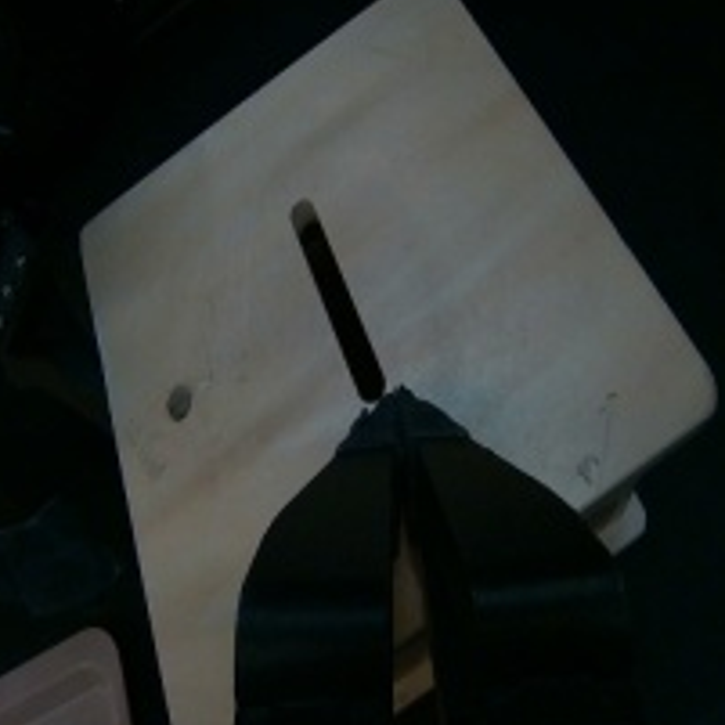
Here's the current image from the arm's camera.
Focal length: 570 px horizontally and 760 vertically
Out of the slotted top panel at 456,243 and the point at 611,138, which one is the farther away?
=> The point at 611,138
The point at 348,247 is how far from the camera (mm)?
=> 176 millimeters
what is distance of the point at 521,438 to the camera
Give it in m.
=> 0.14 meters
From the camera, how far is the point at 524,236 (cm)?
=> 16 centimeters
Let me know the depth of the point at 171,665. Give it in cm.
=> 15 centimeters
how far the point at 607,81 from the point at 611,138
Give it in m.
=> 0.03 meters
